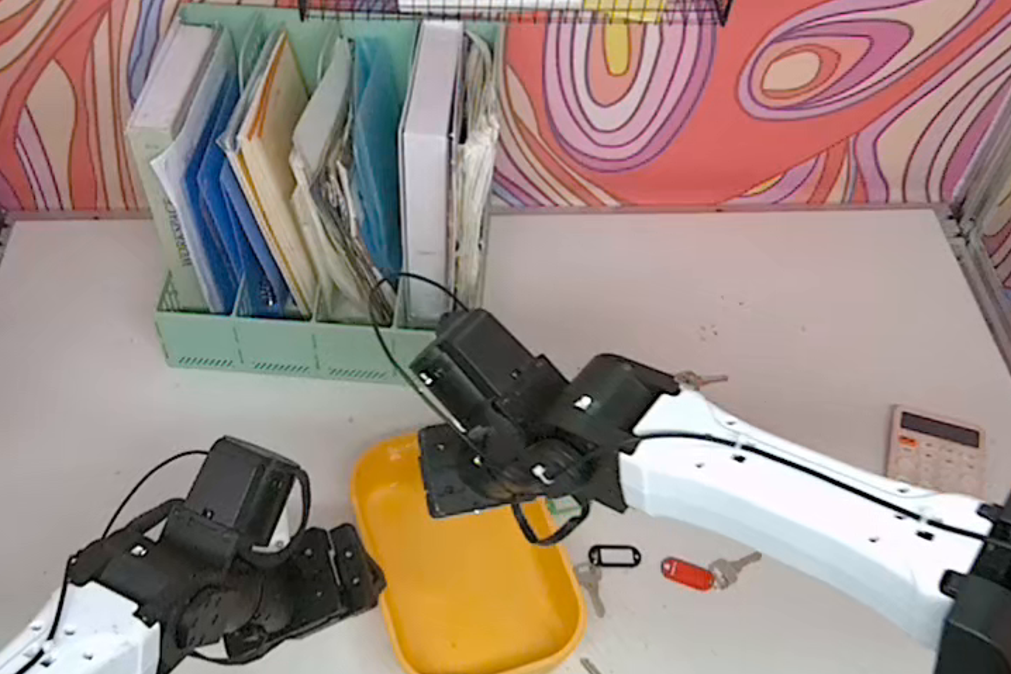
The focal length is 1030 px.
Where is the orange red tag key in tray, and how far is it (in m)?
(700, 580), 0.929 m
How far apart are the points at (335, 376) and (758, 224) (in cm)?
56.3
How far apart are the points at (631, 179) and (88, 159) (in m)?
0.641
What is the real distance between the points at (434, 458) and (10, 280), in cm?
67.9
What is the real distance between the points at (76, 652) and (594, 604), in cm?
51.5
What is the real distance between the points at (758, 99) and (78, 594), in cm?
90.4
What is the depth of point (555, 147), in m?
1.202
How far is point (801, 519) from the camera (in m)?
0.516
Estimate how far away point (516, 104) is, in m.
1.161
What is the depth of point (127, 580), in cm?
59.3
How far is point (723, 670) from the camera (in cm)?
89.1
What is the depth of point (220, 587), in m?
0.624
